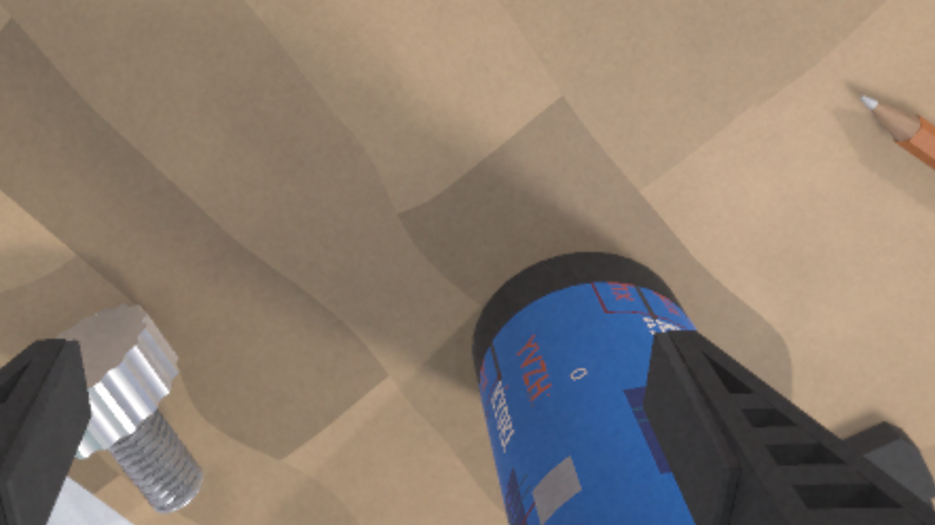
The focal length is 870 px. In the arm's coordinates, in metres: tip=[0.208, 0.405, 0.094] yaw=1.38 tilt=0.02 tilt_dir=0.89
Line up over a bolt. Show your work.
Bolt: pixel (130, 394)
Where the gripper would land: (357, 154)
Gap right in the image: about -0.054 m
Gap up in the image: about -0.045 m
Image right, in the arm's axes = (cos(yaw), sin(yaw)) = (cos(1.38), sin(1.38)) = (0.190, 0.982)
Image up, in the arm's axes = (-sin(yaw), cos(yaw)) = (-0.982, 0.190)
Move = gap right * image right + gap up * image up = -0.054 * (0.190, 0.982) + (-0.045) * (-0.982, 0.190) = (0.034, -0.062) m
Target = tip + move = (0.208, 0.405) + (0.034, -0.062) = (0.242, 0.343) m
Length of the move = sqrt(0.034^2 + (-0.062)^2) = 0.071 m
Lined up before the move (within 0.02 m)? 0.071 >= 0.02, so no
